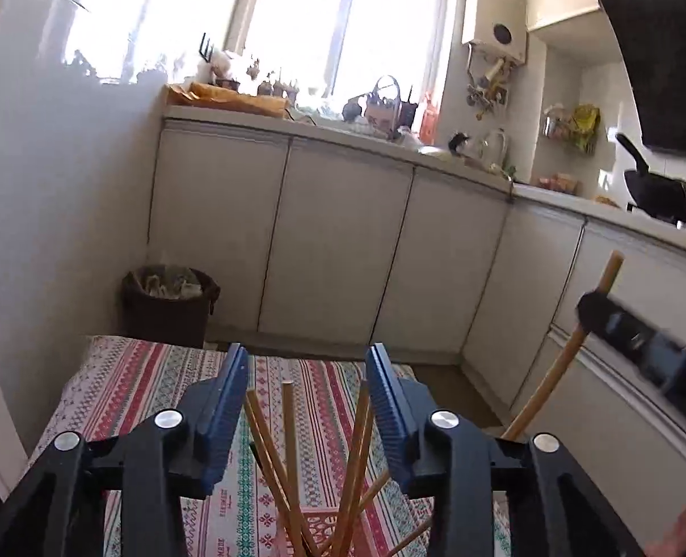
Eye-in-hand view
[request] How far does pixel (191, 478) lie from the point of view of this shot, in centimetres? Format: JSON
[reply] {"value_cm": 6.0}
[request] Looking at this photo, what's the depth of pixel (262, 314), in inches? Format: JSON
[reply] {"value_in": 44.5}
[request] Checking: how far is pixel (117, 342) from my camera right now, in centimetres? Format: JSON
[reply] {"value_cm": 50.4}
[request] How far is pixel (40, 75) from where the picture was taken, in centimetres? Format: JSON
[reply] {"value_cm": 28.9}
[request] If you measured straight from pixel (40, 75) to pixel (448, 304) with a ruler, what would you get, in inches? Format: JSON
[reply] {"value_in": 51.8}
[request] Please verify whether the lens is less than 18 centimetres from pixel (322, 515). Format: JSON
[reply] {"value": false}
